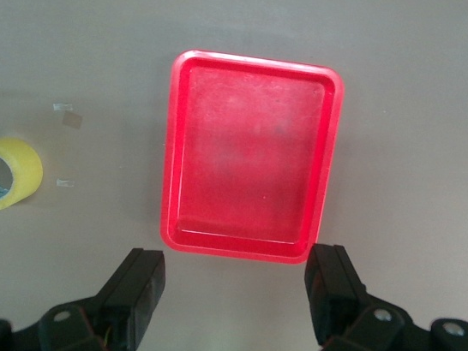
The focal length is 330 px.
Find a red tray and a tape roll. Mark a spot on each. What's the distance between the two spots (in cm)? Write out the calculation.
Red tray: at (252, 121), depth ≈ 54.6 cm
Tape roll: at (18, 155), depth ≈ 52.2 cm
Gap in the image plane ≈ 37.5 cm
Depth gap = 54.6 − 52.2 = 2.4 cm
Total distance = √(gap in the image plane² + depth gap²) = √(37.5² + 2.4²) = 37.6 cm
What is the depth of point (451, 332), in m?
0.135
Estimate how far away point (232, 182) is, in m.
0.568
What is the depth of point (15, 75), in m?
0.530
